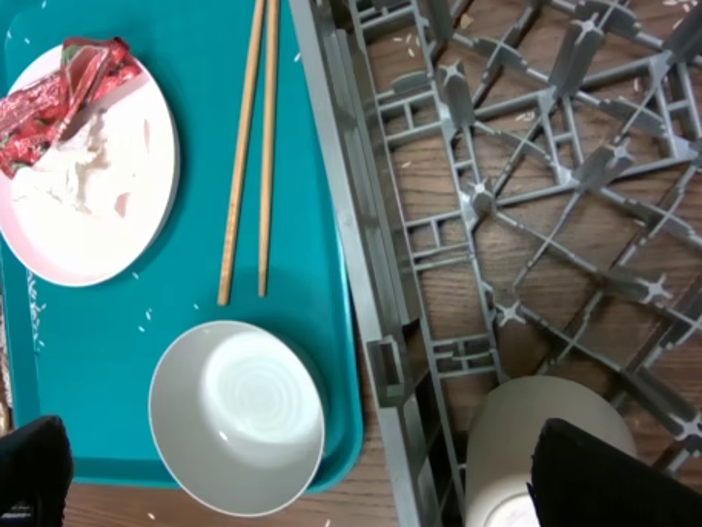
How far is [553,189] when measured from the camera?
0.912ft

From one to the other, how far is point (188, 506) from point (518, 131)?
1.119ft

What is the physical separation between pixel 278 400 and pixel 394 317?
0.427ft

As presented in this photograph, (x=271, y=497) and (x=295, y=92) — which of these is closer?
(x=271, y=497)

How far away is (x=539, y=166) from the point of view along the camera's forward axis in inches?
11.39

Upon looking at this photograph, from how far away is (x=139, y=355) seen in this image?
368mm

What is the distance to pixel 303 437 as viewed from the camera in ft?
1.067

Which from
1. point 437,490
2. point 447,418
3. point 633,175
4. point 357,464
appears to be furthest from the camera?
point 357,464

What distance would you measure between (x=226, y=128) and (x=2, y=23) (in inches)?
9.70

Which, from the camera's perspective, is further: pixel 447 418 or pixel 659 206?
pixel 447 418

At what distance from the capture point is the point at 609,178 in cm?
23.5

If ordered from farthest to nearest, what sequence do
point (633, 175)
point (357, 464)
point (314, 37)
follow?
1. point (357, 464)
2. point (633, 175)
3. point (314, 37)

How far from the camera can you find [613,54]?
0.275 metres

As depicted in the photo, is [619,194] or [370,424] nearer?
[619,194]

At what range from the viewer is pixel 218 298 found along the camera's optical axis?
1.131 feet

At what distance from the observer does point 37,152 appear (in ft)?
1.133

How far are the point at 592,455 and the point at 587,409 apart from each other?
157 mm

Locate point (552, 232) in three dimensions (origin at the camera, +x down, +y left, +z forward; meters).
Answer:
(-0.016, -0.107, 0.279)

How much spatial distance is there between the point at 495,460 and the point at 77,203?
0.320 metres

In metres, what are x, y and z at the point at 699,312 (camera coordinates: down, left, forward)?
(0.023, -0.165, 0.253)

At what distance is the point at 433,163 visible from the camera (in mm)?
308

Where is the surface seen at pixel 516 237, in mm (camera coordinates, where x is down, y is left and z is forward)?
(-15, -93, 294)

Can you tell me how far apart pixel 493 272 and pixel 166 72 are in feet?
0.886
